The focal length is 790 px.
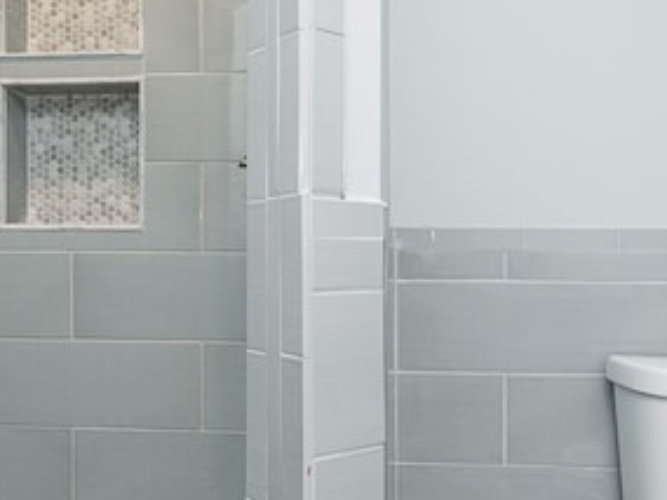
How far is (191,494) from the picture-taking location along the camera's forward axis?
5.20ft

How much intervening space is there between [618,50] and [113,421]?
1.25 m

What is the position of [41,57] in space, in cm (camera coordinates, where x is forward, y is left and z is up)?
(164, 59, 38)

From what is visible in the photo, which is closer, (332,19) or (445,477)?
(332,19)

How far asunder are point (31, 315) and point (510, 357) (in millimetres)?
976

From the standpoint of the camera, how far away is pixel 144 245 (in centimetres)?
161

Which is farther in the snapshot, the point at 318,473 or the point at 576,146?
the point at 576,146

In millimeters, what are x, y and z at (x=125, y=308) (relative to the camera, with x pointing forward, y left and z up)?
(1606, 421, -122)

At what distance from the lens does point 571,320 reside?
1554 millimetres

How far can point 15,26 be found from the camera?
66.6 inches

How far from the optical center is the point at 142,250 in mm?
1610

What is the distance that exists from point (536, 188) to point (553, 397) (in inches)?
16.4

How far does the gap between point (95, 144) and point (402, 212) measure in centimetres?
67

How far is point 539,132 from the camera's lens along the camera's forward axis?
1585 mm

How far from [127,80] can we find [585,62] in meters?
0.91

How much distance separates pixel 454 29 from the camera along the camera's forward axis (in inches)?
63.2

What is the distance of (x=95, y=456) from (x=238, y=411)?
31 centimetres

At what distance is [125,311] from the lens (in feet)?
5.27

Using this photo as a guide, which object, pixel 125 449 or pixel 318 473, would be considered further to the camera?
pixel 125 449

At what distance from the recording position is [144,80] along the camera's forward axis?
5.33 feet

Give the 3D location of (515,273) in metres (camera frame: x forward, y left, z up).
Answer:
(1.57, -0.36, -0.05)
